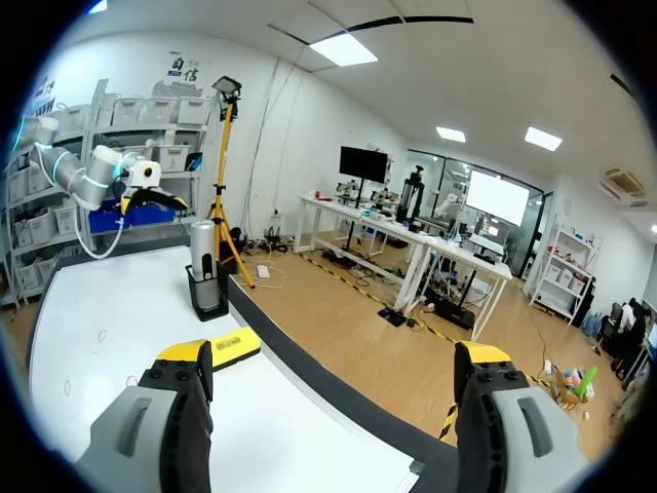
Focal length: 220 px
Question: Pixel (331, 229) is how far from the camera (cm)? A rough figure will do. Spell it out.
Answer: four hundred four centimetres

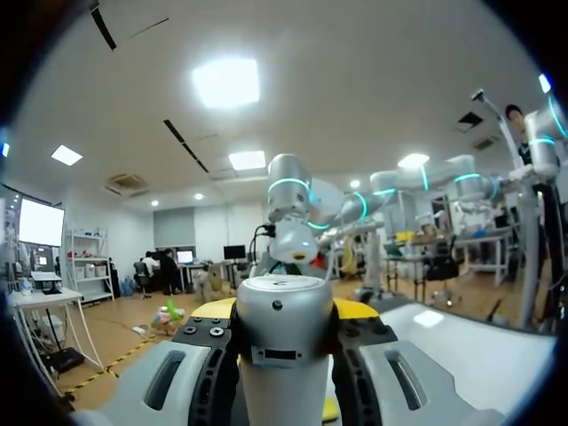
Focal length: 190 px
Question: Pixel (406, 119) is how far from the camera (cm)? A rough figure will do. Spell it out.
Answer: two hundred thirteen centimetres

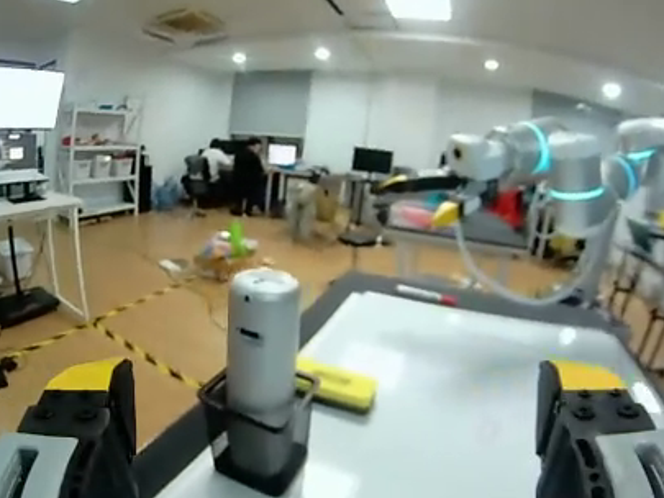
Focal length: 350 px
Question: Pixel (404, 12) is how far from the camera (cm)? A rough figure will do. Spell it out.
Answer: two hundred seventy-nine centimetres

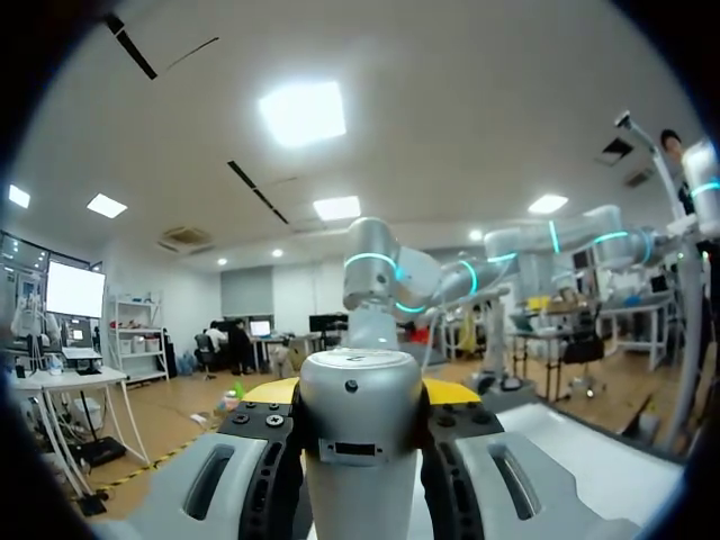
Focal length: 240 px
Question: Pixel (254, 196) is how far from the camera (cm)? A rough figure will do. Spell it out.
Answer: two hundred sixty centimetres

